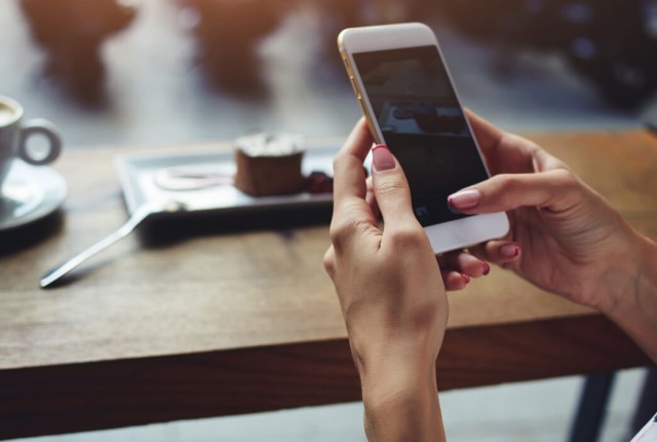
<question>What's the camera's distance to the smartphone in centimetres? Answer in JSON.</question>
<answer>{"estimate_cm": 62.7}</answer>
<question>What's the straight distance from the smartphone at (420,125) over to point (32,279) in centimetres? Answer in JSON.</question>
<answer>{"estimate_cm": 25.7}</answer>
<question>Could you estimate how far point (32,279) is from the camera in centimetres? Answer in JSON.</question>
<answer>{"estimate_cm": 64.4}</answer>
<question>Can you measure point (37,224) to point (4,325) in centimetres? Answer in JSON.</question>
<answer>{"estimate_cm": 11.2}</answer>
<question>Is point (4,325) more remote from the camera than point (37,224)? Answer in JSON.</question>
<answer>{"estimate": false}</answer>
